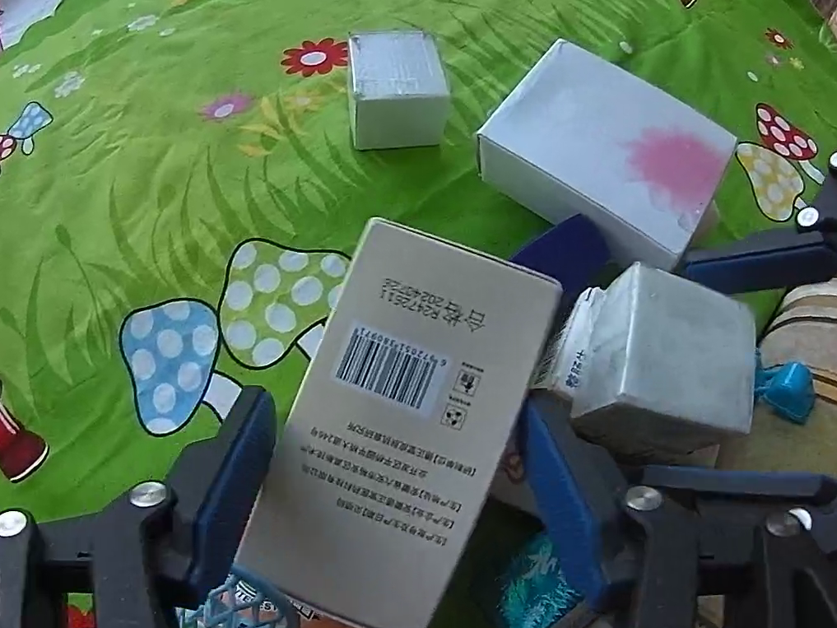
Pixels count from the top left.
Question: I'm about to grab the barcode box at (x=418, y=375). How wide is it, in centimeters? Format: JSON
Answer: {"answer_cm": 4.8}

